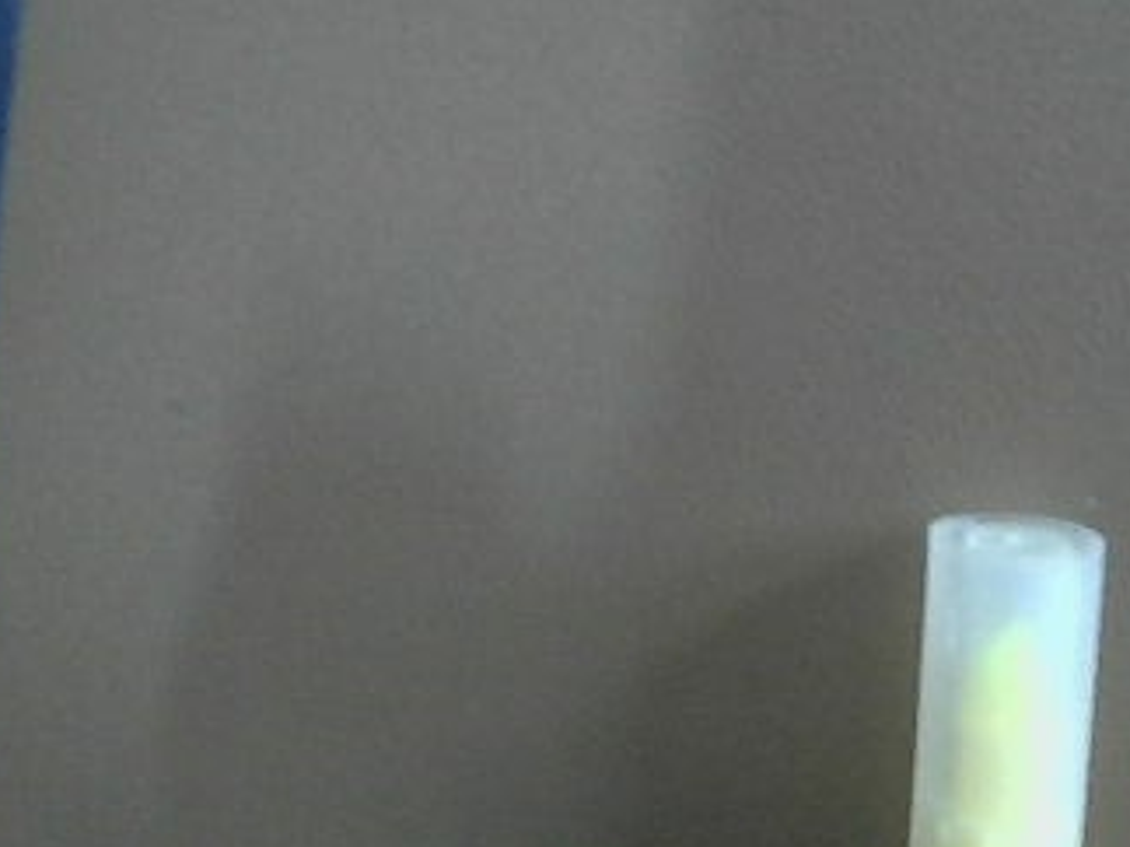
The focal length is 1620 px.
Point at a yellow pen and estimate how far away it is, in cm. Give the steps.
Position in the image: (1016, 586)
Edges: (914, 811), (1082, 822)
Size in the image = sqrt((1082 - 914)**2 + (822 - 811)**2) = 168 px
Actual size ~ 1.5 cm
Distance = focal length * actual size / size in the image = 1620 * 1.5 / 168 = 14.5 cm
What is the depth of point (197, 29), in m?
0.147
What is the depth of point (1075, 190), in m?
0.149
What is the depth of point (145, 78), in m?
0.147
